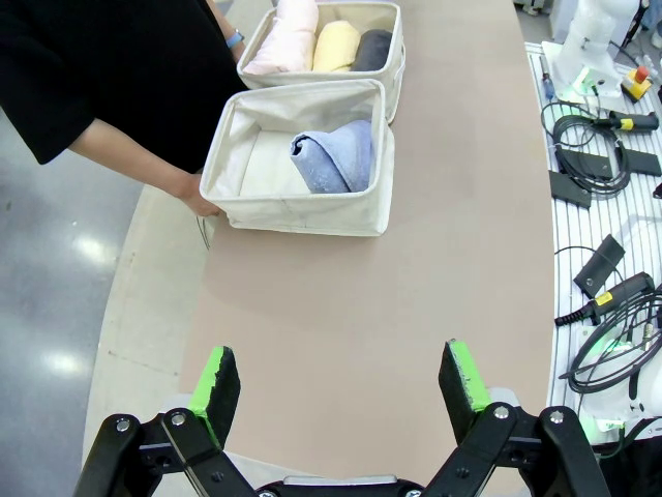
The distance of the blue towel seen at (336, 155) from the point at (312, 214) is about 10 cm.
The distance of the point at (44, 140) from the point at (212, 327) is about 43 cm.
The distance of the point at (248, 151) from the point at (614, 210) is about 82 cm.
